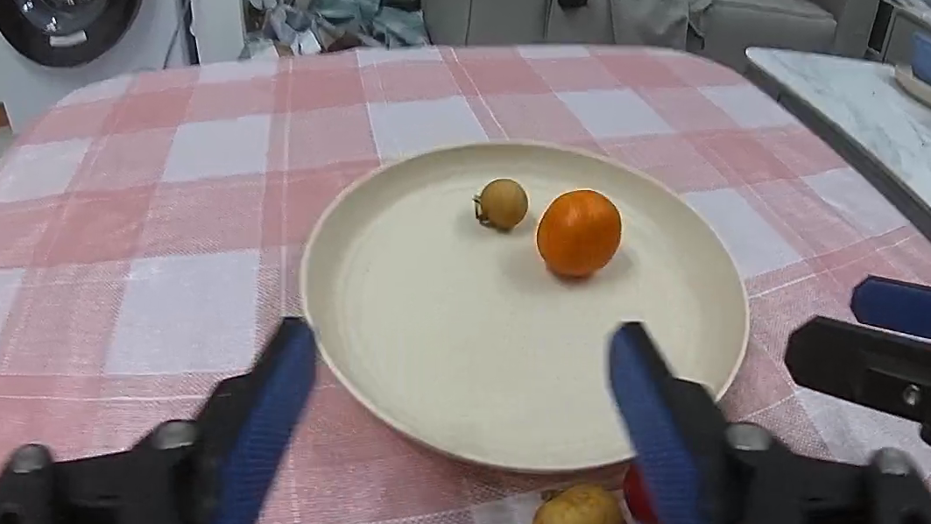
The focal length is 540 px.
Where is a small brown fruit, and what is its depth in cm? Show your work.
Pixel: (503, 203)
Edge pixels: (482, 225), (521, 186)
Size in the image = √((521 − 482)² + (225 − 186)²) = 55 px
True size ≈ 2.8 cm
Depth = focal length × true size / size in the image = 540 × 2.8 / 55 = 27.5 cm
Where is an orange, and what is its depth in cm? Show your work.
Pixel: (580, 234)
Edge pixels: (551, 273), (605, 196)
Size in the image = √((605 − 551)² + (273 − 196)²) = 94 px
True size ≈ 4.3 cm
Depth = focal length × true size / size in the image = 540 × 4.3 / 94 = 24.7 cm
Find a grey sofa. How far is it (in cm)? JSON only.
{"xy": [768, 20], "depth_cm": 124.3}
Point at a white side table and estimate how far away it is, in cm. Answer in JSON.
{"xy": [914, 155], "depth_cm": 59.2}
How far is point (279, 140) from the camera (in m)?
0.351
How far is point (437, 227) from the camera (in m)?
0.276
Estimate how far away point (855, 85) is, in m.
0.801
